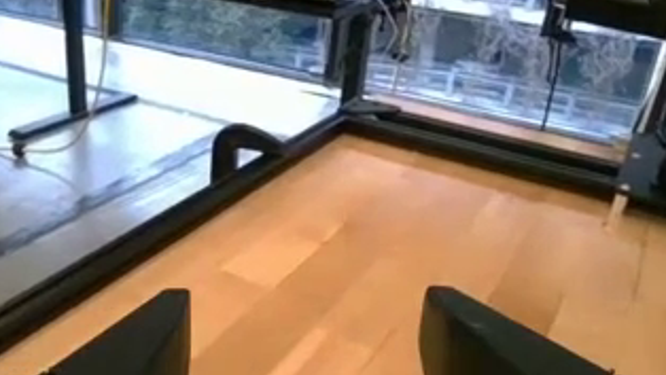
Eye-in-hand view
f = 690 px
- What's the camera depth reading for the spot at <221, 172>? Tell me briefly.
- Approximately 0.712 metres.
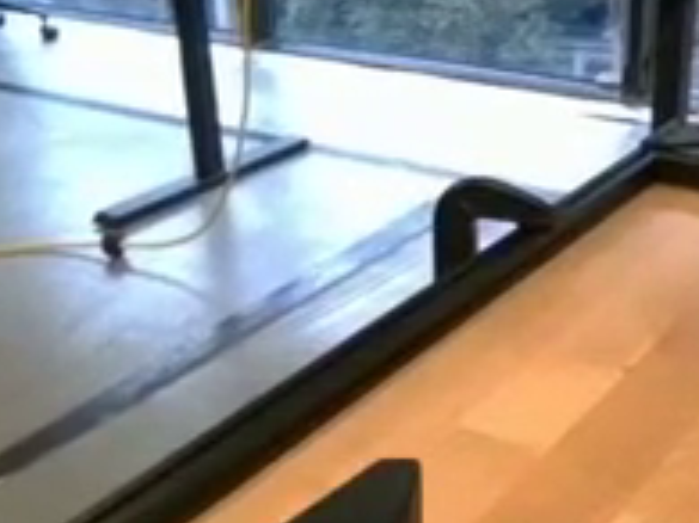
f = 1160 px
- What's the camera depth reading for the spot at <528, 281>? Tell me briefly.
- Approximately 0.665 metres.
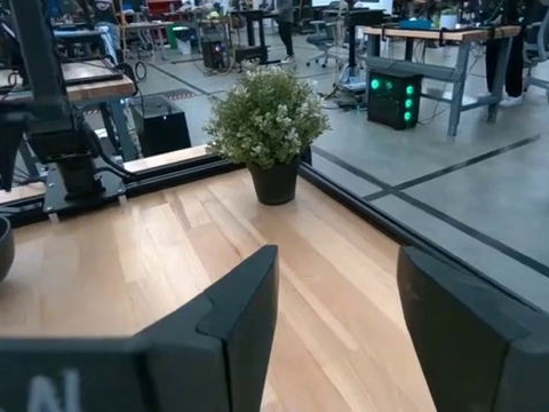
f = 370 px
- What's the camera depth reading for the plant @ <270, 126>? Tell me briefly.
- Approximately 0.526 metres.
